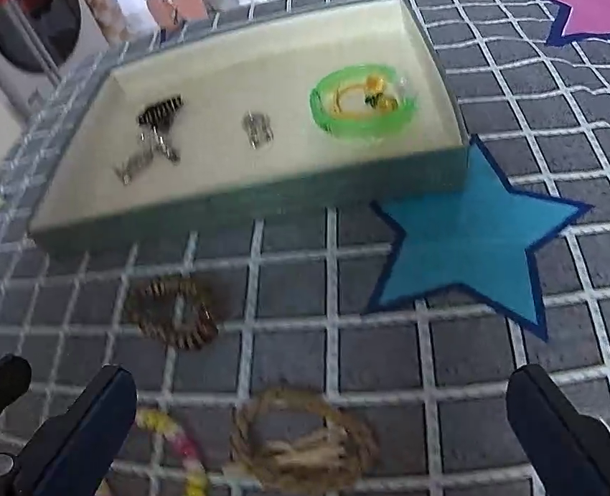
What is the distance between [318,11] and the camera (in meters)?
0.348

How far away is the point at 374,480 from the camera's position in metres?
0.164

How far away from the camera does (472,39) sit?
322 mm

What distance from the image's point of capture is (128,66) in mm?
384

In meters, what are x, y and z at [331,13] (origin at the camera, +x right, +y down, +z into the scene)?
(0.022, -0.204, 0.347)

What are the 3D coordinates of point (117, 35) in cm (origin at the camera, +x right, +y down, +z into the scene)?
(-88.0, -98.2, 175.1)

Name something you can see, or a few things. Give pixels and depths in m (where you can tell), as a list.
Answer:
- straw-rope bracelet (307,441)
- pink-yellow bead bracelet (160,480)
- shallow teal tray (260,197): 0.240 m
- brown bead bracelet (178,309)
- green bangle (364,101)
- black comb clip (161,112): 0.333 m

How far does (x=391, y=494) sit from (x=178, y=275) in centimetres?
16.4

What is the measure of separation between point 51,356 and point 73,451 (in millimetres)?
208

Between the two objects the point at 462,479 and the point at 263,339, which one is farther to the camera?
the point at 263,339

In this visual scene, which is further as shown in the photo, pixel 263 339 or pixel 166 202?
pixel 166 202

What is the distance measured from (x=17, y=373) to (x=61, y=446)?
0.119 meters

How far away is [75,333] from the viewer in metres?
0.247

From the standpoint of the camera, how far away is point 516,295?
0.638 feet

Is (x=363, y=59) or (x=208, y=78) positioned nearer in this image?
(x=363, y=59)

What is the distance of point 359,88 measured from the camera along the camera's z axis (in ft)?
0.988

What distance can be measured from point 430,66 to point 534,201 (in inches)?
4.72

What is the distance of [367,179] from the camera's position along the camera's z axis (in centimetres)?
22.9
